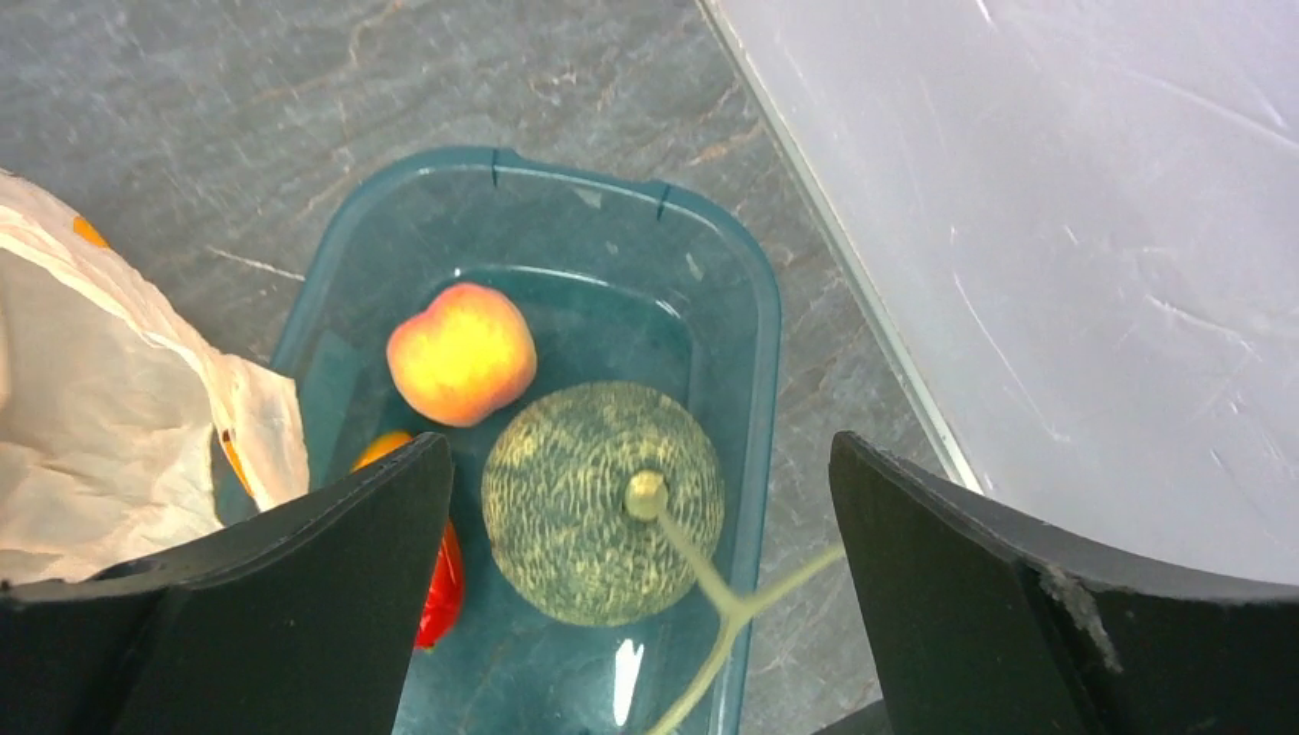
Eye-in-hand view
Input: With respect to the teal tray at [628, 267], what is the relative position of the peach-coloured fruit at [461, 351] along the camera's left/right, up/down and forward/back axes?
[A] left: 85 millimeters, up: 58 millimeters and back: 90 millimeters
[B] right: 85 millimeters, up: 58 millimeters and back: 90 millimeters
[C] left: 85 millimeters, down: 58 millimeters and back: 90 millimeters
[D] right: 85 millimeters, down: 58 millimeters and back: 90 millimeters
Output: [C]
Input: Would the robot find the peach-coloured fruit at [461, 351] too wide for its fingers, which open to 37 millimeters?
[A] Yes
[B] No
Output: [A]
